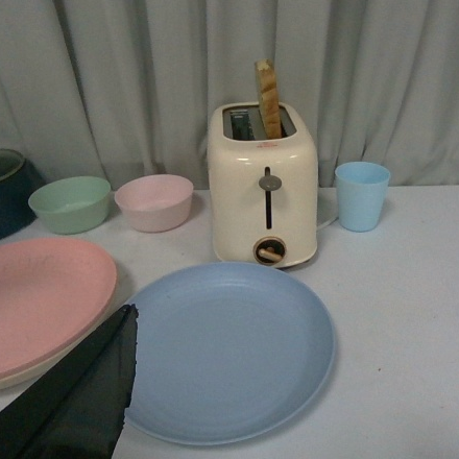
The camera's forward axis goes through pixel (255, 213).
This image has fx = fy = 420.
Operator: If the gripper had to move its fingertip point to the toaster, what x, y, z displacement in cm along the camera axes (x right, y down, z forward) would that be?
Robot: (0.0, -5.9, 34.9)
